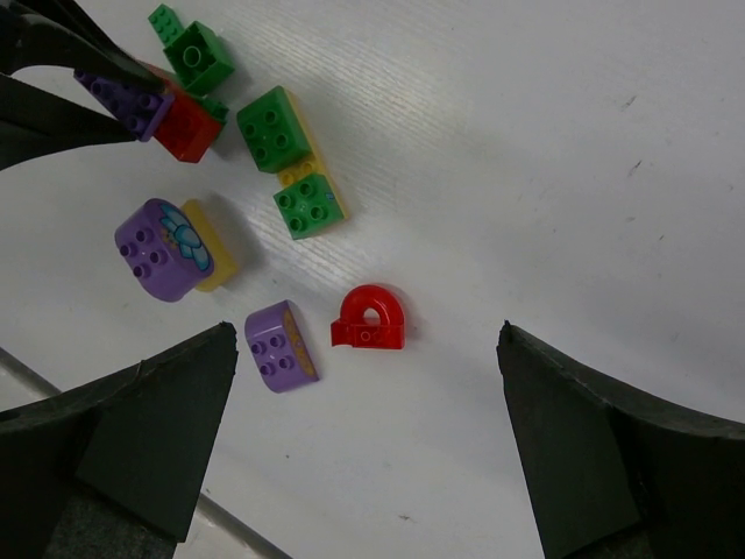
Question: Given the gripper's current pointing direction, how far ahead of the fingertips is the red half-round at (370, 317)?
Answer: Estimated 9.8 cm.

